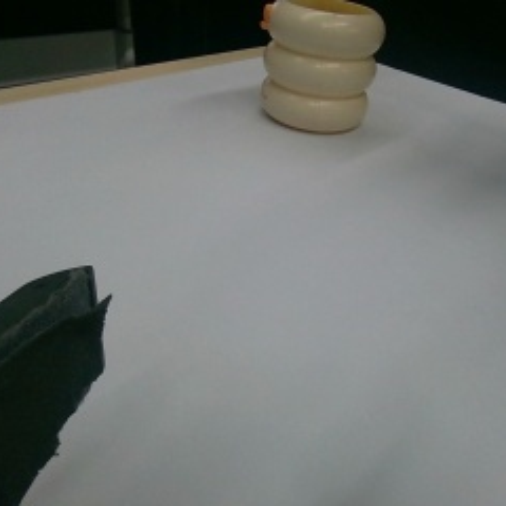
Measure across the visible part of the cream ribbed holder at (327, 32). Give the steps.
Actual size ≈ 9.2 cm
Edge pixels: (266, 66), (374, 66)
Size in pixels = 374 - 266 = 108 px
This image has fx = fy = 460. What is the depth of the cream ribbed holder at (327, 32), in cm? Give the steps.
Distance from the camera = focal length · actual size / size in pixels = 460 · 9.2 / 108 = 39.2 cm
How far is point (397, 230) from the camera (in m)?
0.303
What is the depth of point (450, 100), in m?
0.532
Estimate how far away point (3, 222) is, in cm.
26.0
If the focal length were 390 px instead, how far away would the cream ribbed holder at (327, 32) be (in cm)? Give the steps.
Distance from the camera = focal length · actual size / size in pixels = 390 · 9.2 / 108 = 33.2 cm
